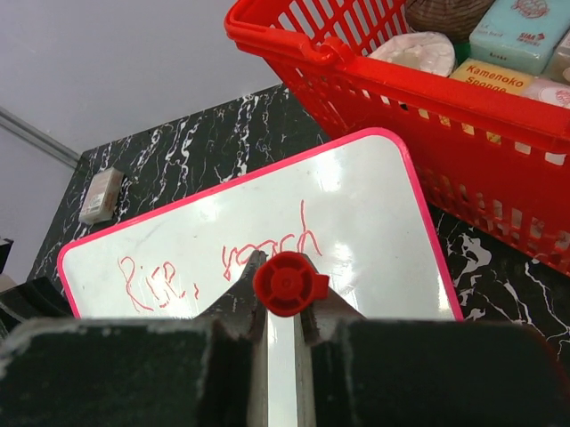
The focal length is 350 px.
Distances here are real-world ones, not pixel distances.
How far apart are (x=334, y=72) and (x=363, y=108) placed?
5.7cm

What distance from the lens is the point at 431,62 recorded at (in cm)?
34.3

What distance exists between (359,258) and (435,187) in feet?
0.391

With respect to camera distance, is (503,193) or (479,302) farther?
(479,302)

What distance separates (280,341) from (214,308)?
0.220 metres

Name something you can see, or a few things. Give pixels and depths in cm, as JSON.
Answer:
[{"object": "red marker", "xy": [289, 283], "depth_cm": 9.1}]

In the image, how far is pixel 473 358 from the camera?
3.2 centimetres

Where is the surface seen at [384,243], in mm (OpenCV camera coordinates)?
(71, 19, 260)

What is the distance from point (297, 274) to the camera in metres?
0.091

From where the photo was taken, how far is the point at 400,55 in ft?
1.209

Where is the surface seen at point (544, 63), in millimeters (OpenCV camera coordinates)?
(224, -135, 302)

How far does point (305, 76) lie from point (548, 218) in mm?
212

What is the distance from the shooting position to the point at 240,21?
0.305 m

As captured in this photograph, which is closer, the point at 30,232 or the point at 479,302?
the point at 479,302

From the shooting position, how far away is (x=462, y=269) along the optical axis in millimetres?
352

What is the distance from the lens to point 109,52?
0.608m

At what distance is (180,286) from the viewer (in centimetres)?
31.7

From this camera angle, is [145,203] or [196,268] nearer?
[196,268]
